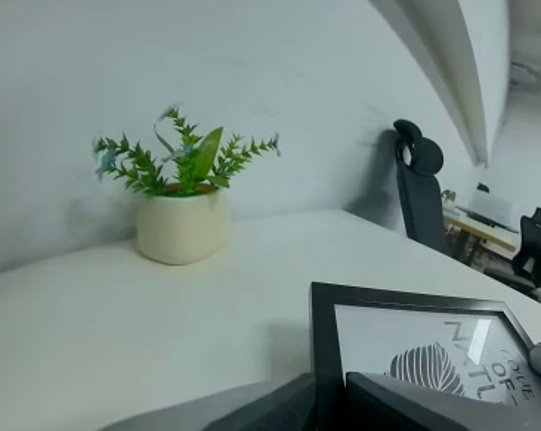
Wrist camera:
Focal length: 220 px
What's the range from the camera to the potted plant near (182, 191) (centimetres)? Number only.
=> 26.9
